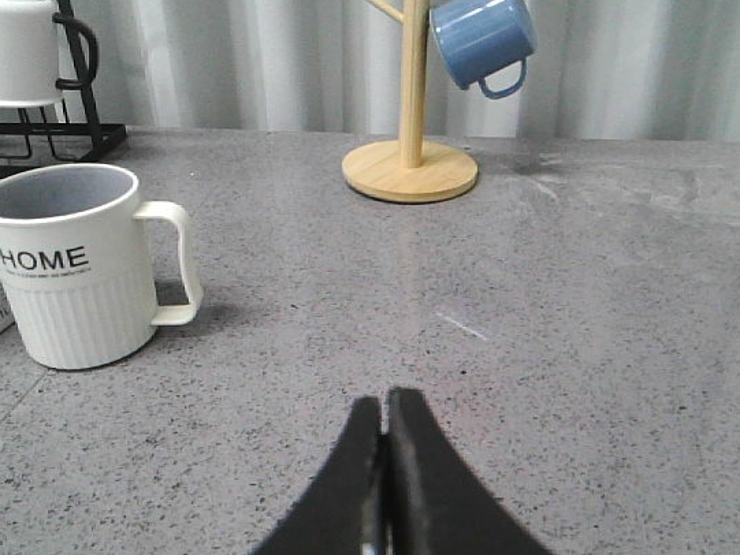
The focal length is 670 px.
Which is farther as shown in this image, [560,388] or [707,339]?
[707,339]

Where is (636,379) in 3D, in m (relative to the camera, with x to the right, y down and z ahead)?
(0.147, 0.056, 0.371)

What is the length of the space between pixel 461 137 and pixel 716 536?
1.717 feet

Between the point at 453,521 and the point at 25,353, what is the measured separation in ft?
1.28

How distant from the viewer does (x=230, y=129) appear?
0.77m

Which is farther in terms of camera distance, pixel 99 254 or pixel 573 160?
pixel 573 160

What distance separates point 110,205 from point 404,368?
0.18 m

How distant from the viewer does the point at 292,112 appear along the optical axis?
2.493ft

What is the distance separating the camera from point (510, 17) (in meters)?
0.51

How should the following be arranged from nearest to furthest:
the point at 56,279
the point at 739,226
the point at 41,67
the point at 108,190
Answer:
the point at 56,279, the point at 108,190, the point at 739,226, the point at 41,67

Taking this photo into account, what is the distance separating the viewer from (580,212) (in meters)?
0.56

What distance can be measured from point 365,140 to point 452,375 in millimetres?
411

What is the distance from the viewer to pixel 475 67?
1.746ft

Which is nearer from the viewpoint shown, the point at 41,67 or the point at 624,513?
the point at 624,513

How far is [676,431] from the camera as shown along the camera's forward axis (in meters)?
0.34

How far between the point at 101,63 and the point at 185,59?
0.10 m

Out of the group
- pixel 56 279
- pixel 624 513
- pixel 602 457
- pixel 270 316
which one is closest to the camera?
pixel 624 513

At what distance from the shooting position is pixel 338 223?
1.803 ft

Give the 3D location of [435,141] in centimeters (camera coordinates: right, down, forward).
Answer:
(7.2, -14.9, 73.2)

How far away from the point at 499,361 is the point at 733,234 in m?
0.26

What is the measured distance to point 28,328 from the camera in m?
0.38

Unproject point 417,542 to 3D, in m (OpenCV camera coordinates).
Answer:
(0.005, 0.029, 0.074)

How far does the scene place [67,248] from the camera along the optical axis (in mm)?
347
